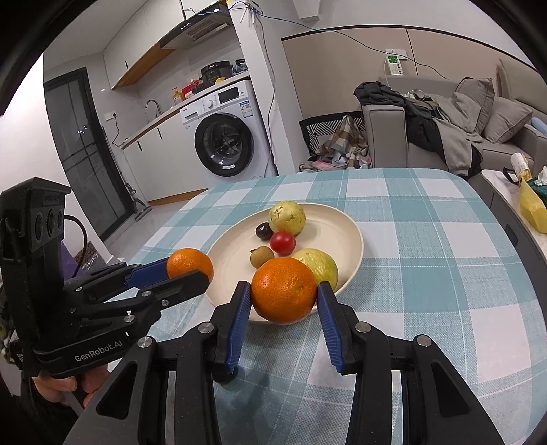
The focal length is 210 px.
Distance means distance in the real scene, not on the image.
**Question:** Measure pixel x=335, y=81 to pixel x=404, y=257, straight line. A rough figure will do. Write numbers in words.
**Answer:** one hundred eighty-nine centimetres

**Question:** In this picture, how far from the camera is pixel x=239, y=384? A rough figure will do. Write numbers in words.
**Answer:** fifteen centimetres

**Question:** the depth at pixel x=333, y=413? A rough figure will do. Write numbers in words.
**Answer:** eleven centimetres

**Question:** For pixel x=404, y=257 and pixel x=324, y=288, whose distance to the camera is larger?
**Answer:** pixel x=404, y=257

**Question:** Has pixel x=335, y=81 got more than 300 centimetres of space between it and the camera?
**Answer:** no

